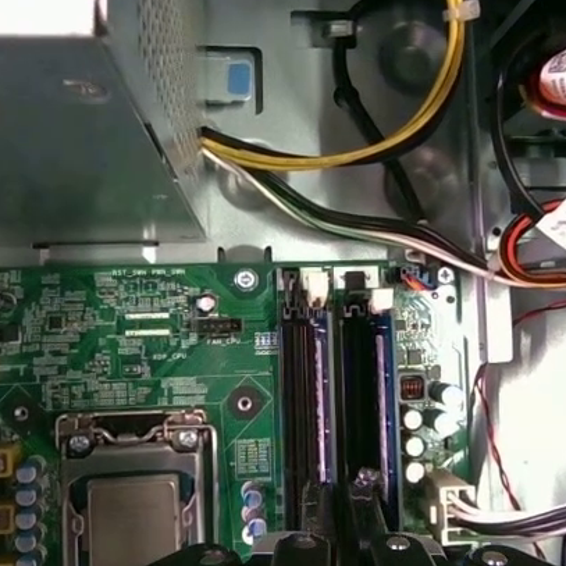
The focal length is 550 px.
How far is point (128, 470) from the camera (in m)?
0.183
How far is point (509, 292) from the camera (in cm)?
21.4
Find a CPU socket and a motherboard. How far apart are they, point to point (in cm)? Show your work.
CPU socket: pixel (138, 470), depth ≈ 18.4 cm
Motherboard: pixel (74, 424), depth ≈ 18.5 cm
Gap in the image plane ≈ 2.7 cm
Depth gap = 18.5 − 18.4 = 0.1 cm
Straight-line distance = √(gap in the image plane² + depth gap²) = √(2.7² + 0.1²) = 2.7 cm
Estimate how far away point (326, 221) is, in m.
0.195
